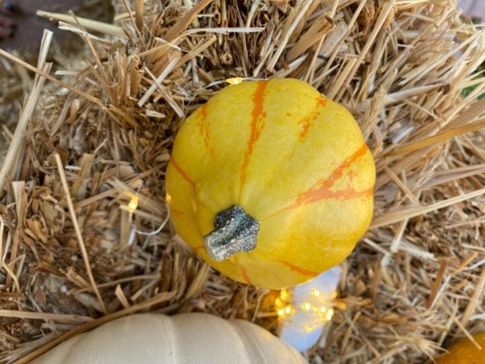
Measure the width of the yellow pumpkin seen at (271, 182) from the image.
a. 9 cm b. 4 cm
a
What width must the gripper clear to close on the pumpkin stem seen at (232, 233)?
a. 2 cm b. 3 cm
a
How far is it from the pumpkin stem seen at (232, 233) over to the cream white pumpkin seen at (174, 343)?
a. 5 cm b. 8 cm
b
